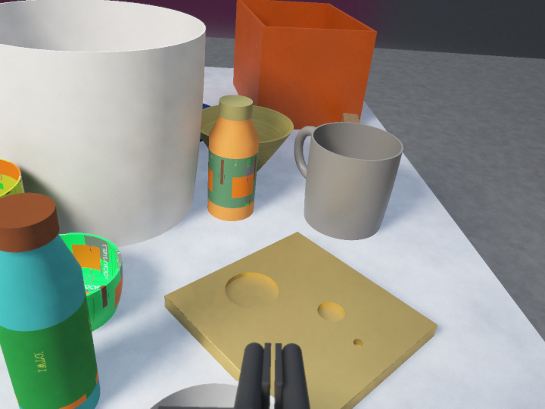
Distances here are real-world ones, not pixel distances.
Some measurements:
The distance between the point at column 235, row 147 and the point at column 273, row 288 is 0.13 meters.
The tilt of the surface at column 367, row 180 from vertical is 0 deg.
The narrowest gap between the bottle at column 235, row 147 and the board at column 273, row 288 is 0.06 meters.
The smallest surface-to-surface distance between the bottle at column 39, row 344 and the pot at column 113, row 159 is 0.12 meters.
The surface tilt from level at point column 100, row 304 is 86 deg.
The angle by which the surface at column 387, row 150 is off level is 90 deg.
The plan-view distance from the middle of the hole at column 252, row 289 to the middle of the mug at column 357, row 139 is 0.16 meters.
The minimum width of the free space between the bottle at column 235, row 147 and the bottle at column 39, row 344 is 0.20 meters.
